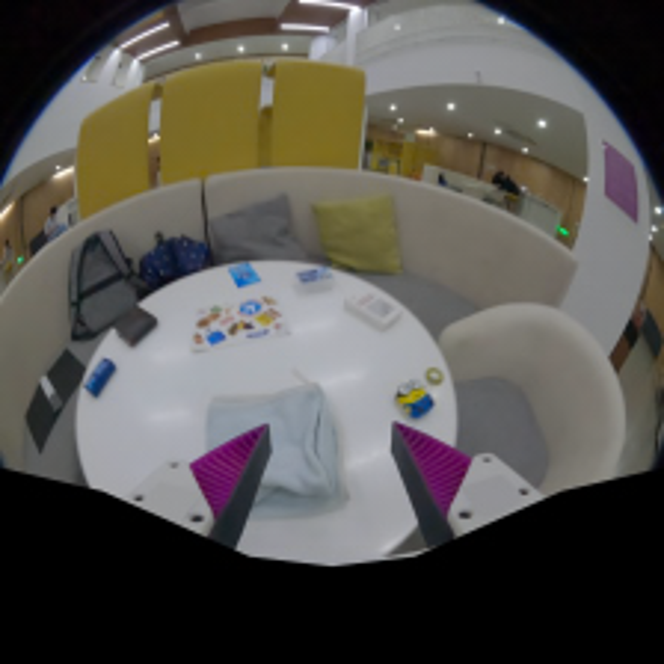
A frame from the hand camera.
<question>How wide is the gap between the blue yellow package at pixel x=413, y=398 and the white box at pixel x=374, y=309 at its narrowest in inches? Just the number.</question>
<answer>6.2</answer>
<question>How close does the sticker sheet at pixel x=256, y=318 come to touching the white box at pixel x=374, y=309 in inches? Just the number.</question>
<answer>5.7</answer>
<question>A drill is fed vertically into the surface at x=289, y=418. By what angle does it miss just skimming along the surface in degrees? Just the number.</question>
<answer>83</answer>
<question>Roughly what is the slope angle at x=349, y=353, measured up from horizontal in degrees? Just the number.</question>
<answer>0</answer>
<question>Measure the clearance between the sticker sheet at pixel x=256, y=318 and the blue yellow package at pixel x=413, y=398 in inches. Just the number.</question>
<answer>10.3</answer>
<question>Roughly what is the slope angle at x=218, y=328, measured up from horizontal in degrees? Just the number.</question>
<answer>0</answer>
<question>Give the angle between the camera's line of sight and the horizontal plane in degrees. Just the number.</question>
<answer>42</answer>
